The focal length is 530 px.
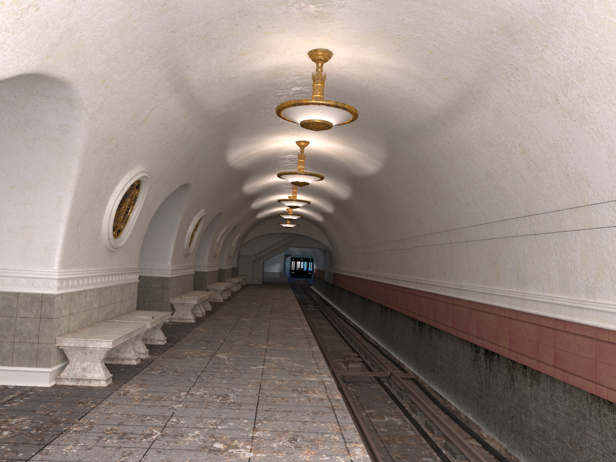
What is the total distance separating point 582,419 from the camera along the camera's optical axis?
5708 mm

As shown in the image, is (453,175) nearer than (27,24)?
No

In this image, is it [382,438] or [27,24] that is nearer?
[27,24]

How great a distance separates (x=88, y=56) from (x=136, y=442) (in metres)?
3.12

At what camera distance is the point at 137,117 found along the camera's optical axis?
611cm

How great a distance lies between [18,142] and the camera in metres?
5.33

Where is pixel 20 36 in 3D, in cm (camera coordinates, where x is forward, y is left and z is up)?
(359, 193, 130)

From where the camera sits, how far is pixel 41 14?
360 centimetres

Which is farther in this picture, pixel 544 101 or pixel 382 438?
pixel 382 438

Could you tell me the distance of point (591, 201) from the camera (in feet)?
17.2

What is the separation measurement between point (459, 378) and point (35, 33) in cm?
841

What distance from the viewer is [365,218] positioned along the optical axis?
54.9ft

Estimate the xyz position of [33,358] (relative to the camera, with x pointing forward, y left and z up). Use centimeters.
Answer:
(565, 290, -135)

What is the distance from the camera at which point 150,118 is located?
6.42 meters

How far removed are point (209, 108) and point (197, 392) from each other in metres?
3.92

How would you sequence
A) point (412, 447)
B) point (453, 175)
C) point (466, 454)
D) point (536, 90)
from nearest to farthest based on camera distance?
point (536, 90) → point (466, 454) → point (412, 447) → point (453, 175)

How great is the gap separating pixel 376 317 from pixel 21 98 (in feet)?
47.0

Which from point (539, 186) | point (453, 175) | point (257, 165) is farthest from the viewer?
point (257, 165)

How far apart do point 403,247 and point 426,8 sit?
891 centimetres

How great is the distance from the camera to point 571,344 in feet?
19.0

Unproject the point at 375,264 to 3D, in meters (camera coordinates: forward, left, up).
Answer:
(17.62, -2.24, -1.10)

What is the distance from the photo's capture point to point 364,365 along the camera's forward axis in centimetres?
1380

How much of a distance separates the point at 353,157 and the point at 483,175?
465cm
